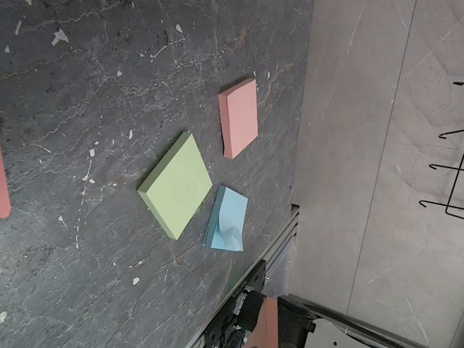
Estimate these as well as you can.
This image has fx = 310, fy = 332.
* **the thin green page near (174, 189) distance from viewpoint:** 0.304 m
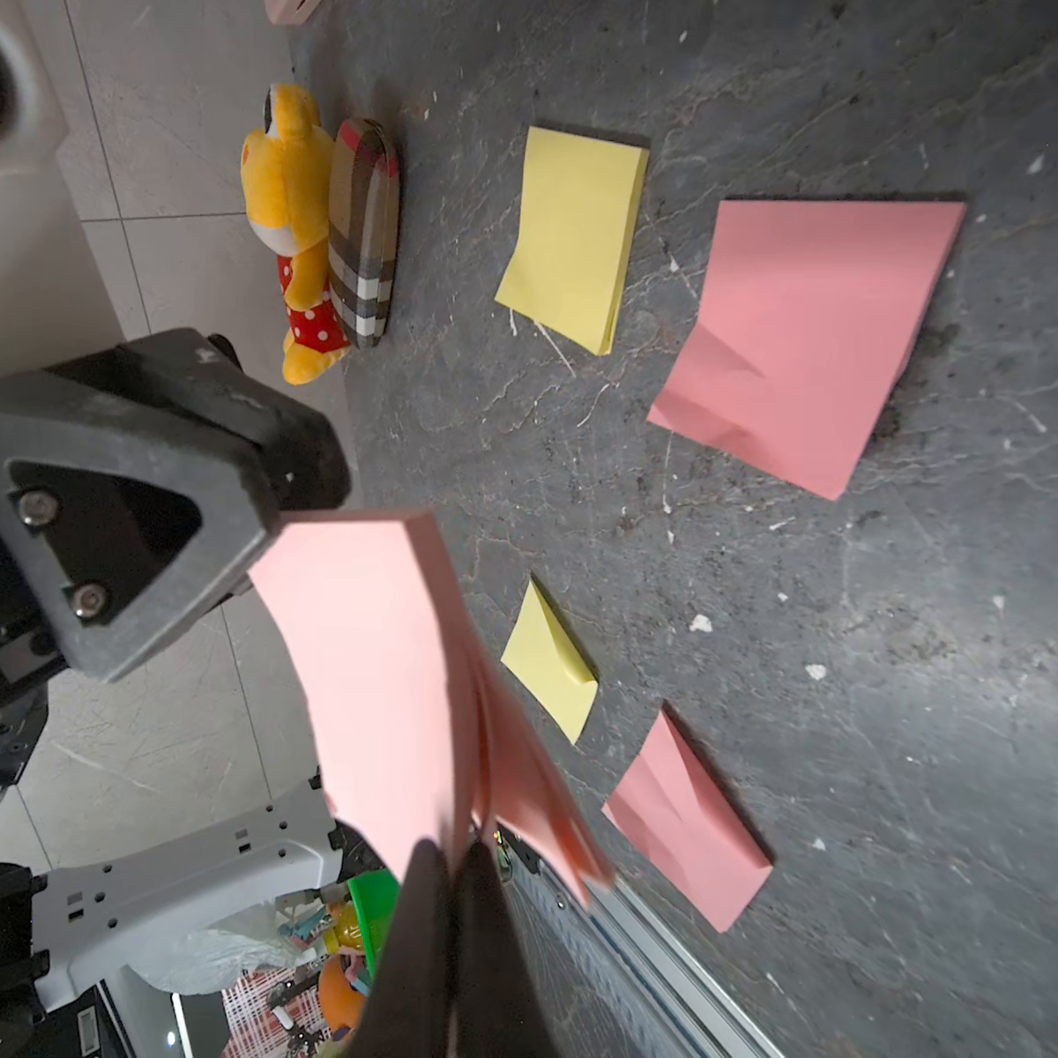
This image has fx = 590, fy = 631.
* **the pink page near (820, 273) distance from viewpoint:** 0.185 m
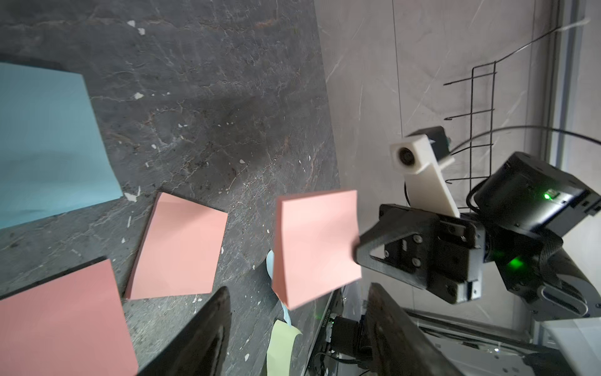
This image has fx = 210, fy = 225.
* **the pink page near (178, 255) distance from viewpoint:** 0.184 m
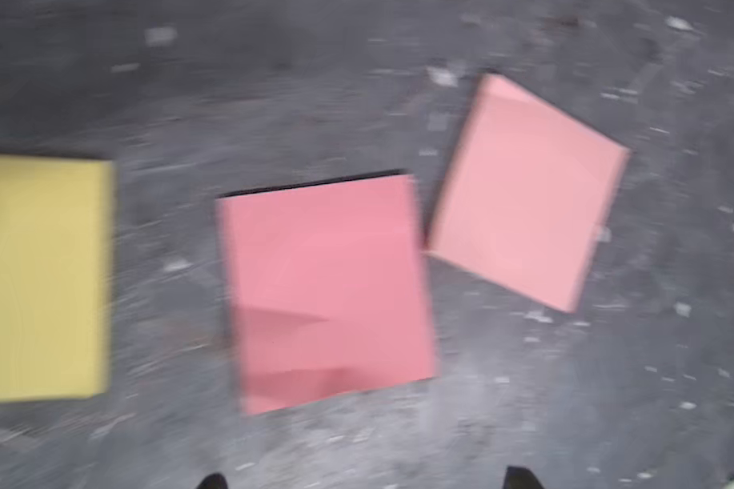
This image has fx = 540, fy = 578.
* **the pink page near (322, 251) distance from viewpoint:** 0.210 m
